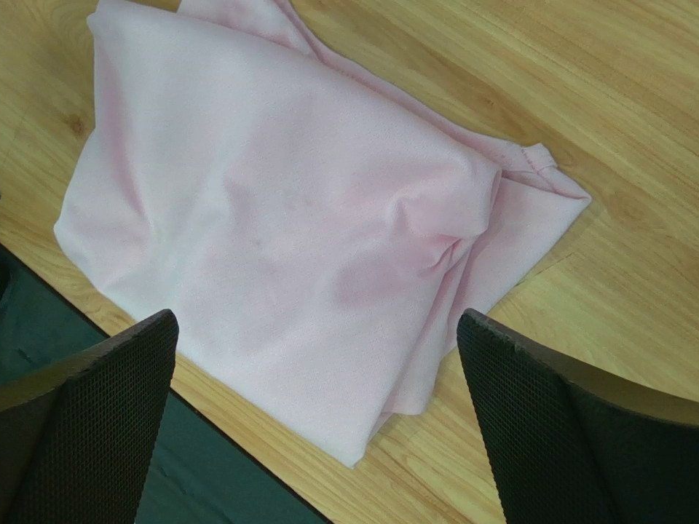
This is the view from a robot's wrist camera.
[INFO] depth to the surface at (694, 46): 21.6 centimetres
[INFO] camera range to the surface at (203, 364): 28.0 centimetres
[INFO] depth margin the surface at (35, 165) over the surface at (312, 28): 6.1 centimetres
[INFO] viewer distance to the surface at (483, 378): 13.0 centimetres
[INFO] the surface at (649, 290) distance from lens: 24.1 centimetres
